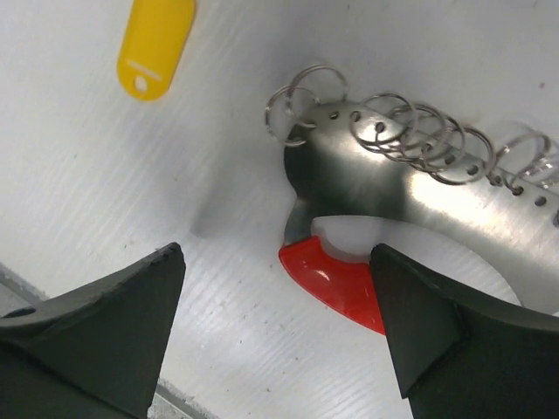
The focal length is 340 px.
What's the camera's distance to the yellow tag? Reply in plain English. 12 centimetres or so.
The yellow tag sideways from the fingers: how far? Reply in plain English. For the yellow tag: 4 centimetres to the left.
